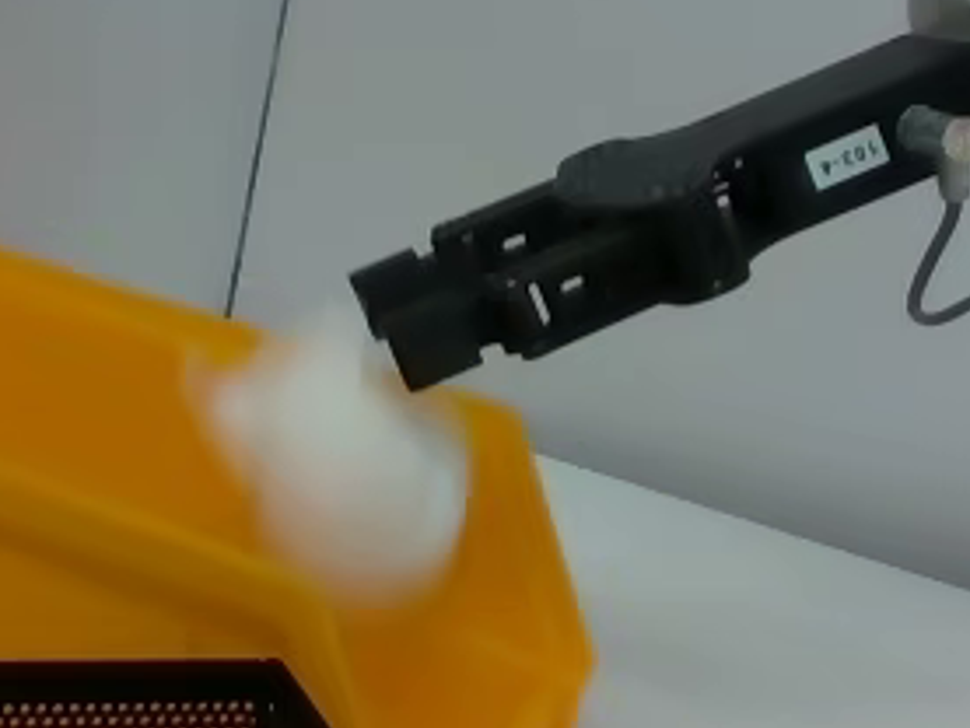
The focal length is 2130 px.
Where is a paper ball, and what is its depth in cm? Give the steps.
Position in the image: (330, 432)
Endpoints: (282, 332), (423, 590)
Apparent size = √((423 - 282)² + (590 - 332)²) = 294 px
Actual size ≈ 7.6 cm
Depth = focal length × actual size / apparent size = 2130 × 7.6 / 294 = 55.1 cm
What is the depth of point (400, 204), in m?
0.899
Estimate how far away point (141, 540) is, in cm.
44.2
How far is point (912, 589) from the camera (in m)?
0.799
